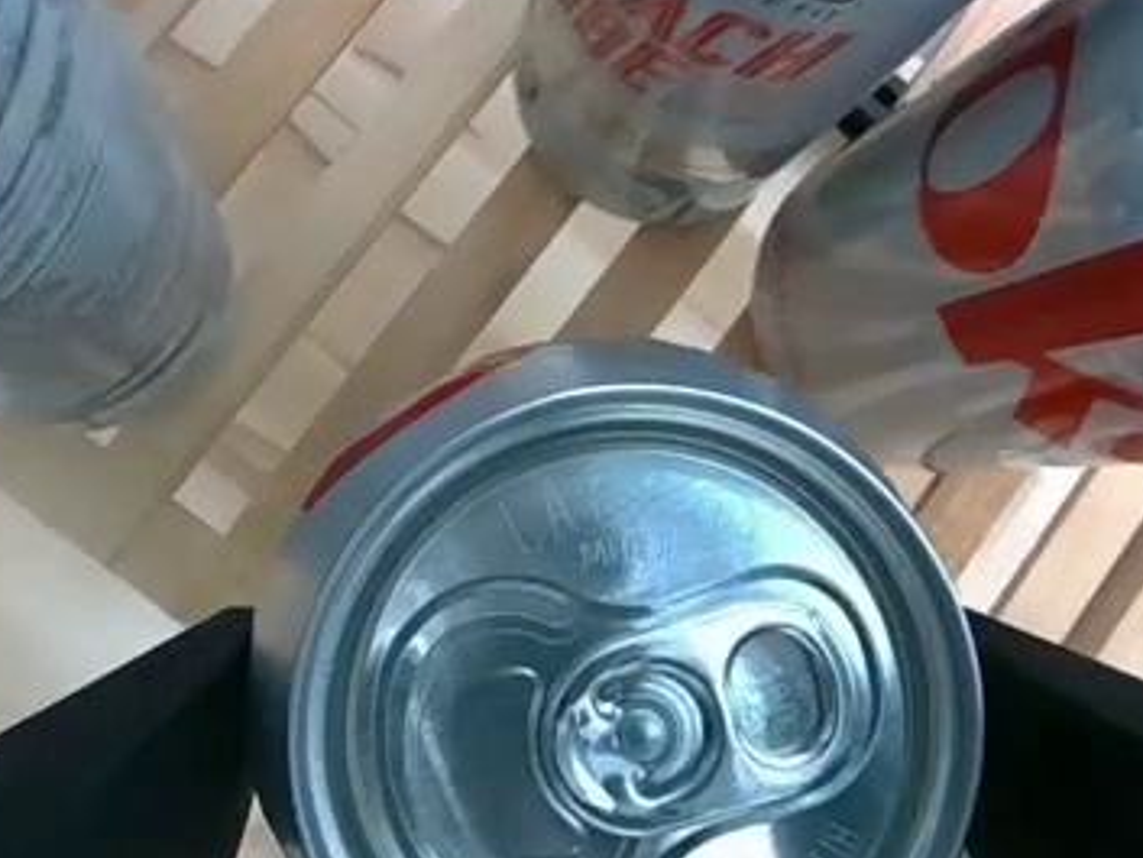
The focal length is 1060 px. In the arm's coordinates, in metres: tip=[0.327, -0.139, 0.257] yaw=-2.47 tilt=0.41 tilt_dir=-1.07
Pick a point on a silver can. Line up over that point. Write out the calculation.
Silver can: at (620, 688)
Going straight down, the gripper lands at: (616, 657)
Error right in the picture ≈ -0.004 m
Error up in the picture ≈ 0.002 m
Picture right, in the arm's axes = (cos(yaw), sin(yaw)) = (cos(-2.47), sin(-2.47)) = (-0.783, -0.622)
Picture up, in the arm's axes = (-sin(yaw), cos(yaw)) = (0.622, -0.783)
Move = error right × picture right + error up × picture up = -0.004 × (-0.783, -0.622) + 0.002 × (0.622, -0.783) = (0.004, 0.001) m
New position = tip + move = (0.327, -0.139) + (0.004, 0.001) = (0.331, -0.138) m
Distance to move = √(0.004² + 0.001²) = 0.004 m
Lined up to begin with (within 0.02 m)? 0.004 < 0.02, so yes
